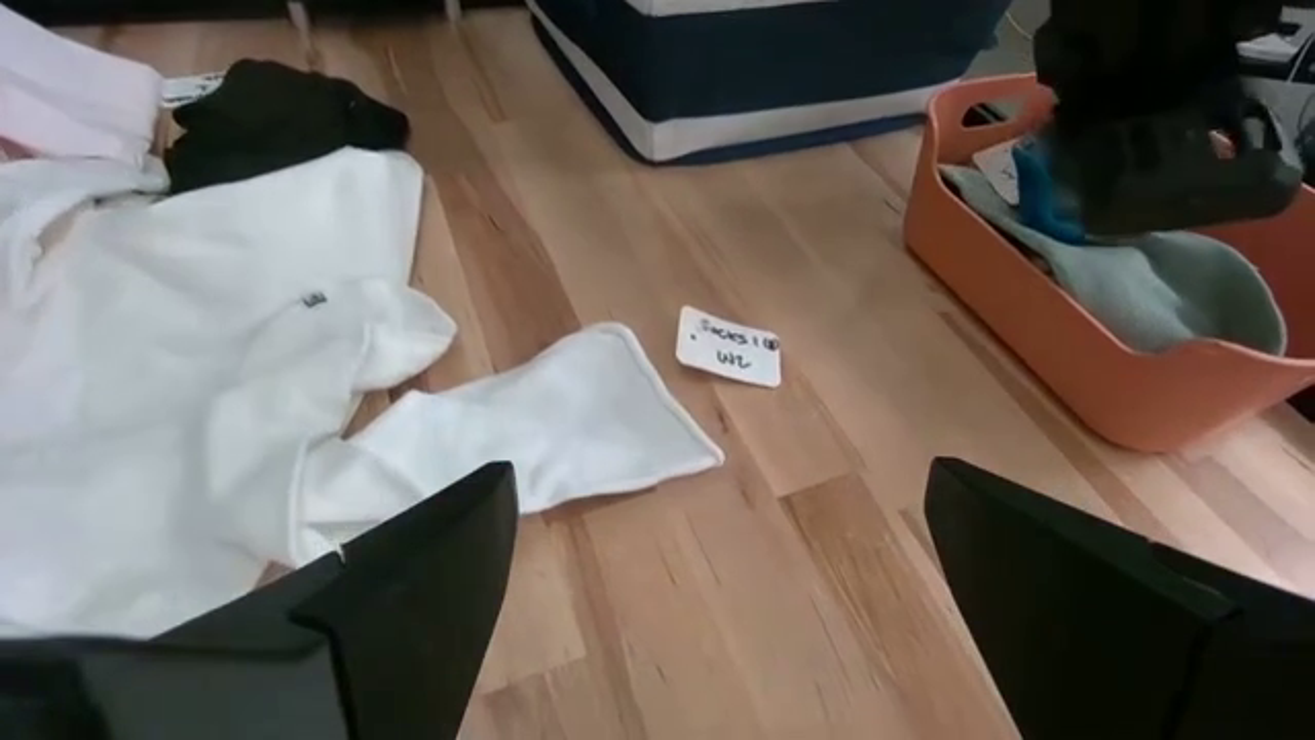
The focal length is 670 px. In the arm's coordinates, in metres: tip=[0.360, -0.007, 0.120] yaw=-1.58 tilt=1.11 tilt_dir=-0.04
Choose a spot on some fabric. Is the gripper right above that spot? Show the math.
Fabric: at (79, 95)
Where the gripper would land: (681, 720)
Error right in the image ≈ -0.319 m
Error up in the image ≈ 0.279 m
Image right, in the arm's axes = (cos(yaw), sin(yaw)) = (cos(-1.58), sin(-1.58)) = (-0.009, -1.000)
Image up, in the arm's axes = (-sin(yaw), cos(yaw)) = (1.000, -0.009)
Move = error right · image right + error up · image up = -0.319 · (-0.009, -1.000) + 0.279 · (1.000, -0.009) = (0.282, 0.316) m
Goal = tip + move = (0.360, -0.007) + (0.282, 0.316) = (0.642, 0.309) m
Distance to move = √(0.282² + 0.316²) = 0.424 m
Lined up (within 0.02 m)? 0.424 ≥ 0.02, so no
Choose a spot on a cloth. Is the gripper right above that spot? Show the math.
Cloth: at (1166, 286)
Where the gripper would land: (681, 720)
Error right in the image ≈ 0.213 m
Error up in the image ≈ 0.168 m
Image right, in the arm's axes = (cos(yaw), sin(yaw)) = (cos(-1.58), sin(-1.58)) = (-0.009, -1.000)
Image up, in the arm's axes = (-sin(yaw), cos(yaw)) = (1.000, -0.009)
Move = error right · image right + error up · image up = 0.213 · (-0.009, -1.000) + 0.168 · (1.000, -0.009) = (0.166, -0.215) m
Goal = tip + move = (0.360, -0.007) + (0.166, -0.215) = (0.526, -0.222) m
Distance to move = √(0.166² + (-0.215)²) = 0.272 m
Lined up (within 0.02 m)? 0.272 ≥ 0.02, so no
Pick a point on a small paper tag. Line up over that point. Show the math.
Small paper tag: at (724, 348)
Where the gripper would land: (681, 720)
Error right in the image ≈ 0.020 m
Error up in the image ≈ 0.158 m
Image right, in the arm's axes = (cos(yaw), sin(yaw)) = (cos(-1.58), sin(-1.58)) = (-0.009, -1.000)
Image up, in the arm's axes = (-sin(yaw), cos(yaw)) = (1.000, -0.009)
Move = error right · image right + error up · image up = 0.020 · (-0.009, -1.000) + 0.158 · (1.000, -0.009) = (0.158, -0.021) m
Goal = tip + move = (0.360, -0.007) + (0.158, -0.021) = (0.518, -0.028) m
Distance to move = √(0.158² + (-0.021)²) = 0.159 m
Lined up to begin with (within 0.02 m)? 0.159 ≥ 0.02, so no
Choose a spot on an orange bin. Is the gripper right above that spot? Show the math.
Orange bin: at (1153, 399)
Where the gripper would land: (681, 720)
Error right in the image ≈ 0.189 m
Error up in the image ≈ 0.113 m
Image right, in the arm's axes = (cos(yaw), sin(yaw)) = (cos(-1.58), sin(-1.58)) = (-0.009, -1.000)
Image up, in the arm's axes = (-sin(yaw), cos(yaw)) = (1.000, -0.009)
Move = error right · image right + error up · image up = 0.189 · (-0.009, -1.000) + 0.113 · (1.000, -0.009) = (0.111, -0.190) m
Goal = tip + move = (0.360, -0.007) + (0.111, -0.190) = (0.471, -0.197) m
Distance to move = √(0.111² + (-0.190)²) = 0.220 m
Lined up (within 0.02 m)? 0.220 ≥ 0.02, so no
